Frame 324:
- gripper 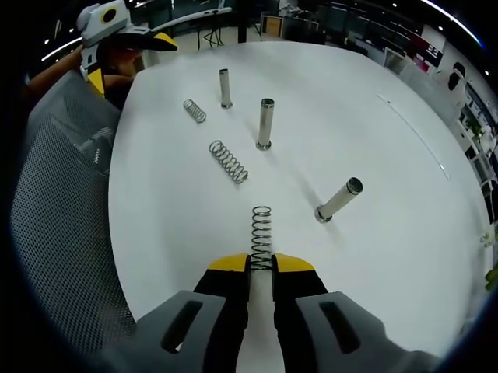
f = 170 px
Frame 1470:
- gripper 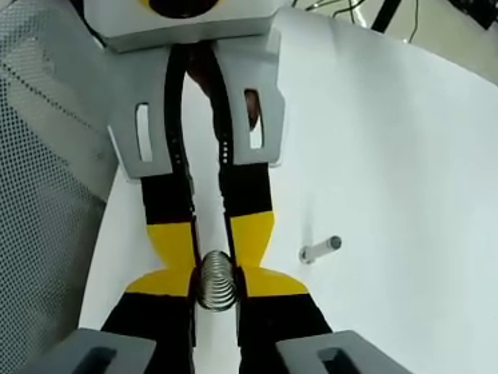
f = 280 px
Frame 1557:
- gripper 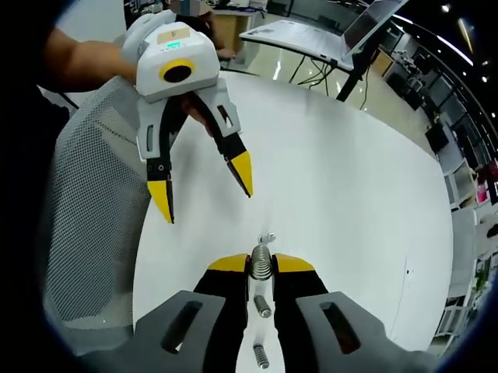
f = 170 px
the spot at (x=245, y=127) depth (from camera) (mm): 313
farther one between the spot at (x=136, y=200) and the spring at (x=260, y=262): spot at (x=136, y=200)
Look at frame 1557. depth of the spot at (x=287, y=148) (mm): 307
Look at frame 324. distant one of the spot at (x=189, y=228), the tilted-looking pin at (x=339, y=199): spot at (x=189, y=228)
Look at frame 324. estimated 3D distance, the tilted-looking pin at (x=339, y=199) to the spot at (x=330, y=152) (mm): 91
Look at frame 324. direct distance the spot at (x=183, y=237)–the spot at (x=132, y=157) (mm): 136
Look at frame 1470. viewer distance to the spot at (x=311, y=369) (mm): 54
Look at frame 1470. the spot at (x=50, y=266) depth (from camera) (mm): 207
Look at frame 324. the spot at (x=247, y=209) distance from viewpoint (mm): 142
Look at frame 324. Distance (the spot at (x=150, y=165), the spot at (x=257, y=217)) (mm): 135
